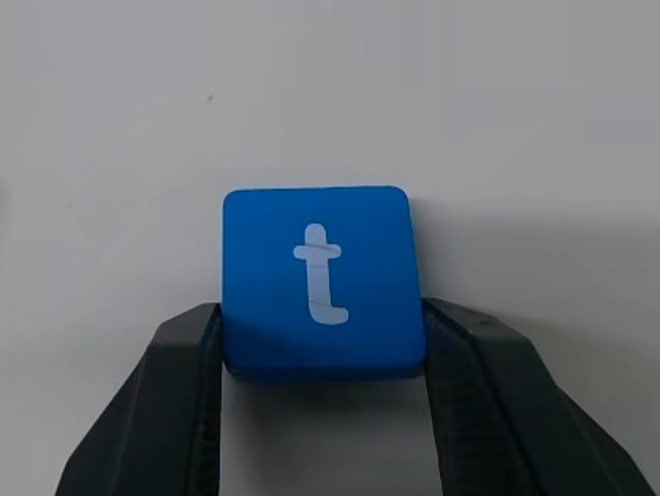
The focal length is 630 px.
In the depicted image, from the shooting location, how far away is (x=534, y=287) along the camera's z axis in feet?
0.38

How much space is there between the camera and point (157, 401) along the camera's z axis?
0.07 metres

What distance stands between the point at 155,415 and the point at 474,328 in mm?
42

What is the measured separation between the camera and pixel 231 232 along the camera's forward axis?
9.9 centimetres

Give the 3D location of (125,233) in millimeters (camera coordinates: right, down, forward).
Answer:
(-39, -3, 115)

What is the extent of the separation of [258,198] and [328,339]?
0.03 m

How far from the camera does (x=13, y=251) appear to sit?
113mm

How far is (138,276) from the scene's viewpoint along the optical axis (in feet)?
0.37

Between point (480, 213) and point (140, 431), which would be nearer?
point (140, 431)

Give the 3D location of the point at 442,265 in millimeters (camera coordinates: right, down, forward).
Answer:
(20, 3, 116)

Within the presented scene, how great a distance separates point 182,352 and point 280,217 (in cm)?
3.3

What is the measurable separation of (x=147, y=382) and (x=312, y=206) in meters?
0.04

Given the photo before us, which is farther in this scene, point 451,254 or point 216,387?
point 451,254

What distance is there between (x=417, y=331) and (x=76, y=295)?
62 mm

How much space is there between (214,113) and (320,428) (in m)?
0.06

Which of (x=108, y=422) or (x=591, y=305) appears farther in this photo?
(x=591, y=305)

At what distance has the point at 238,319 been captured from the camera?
93mm

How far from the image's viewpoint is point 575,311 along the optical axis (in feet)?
0.37

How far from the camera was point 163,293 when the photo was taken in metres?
0.11

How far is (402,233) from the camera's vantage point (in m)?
0.10

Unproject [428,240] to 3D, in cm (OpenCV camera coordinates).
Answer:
(1.7, -0.1, 11.8)
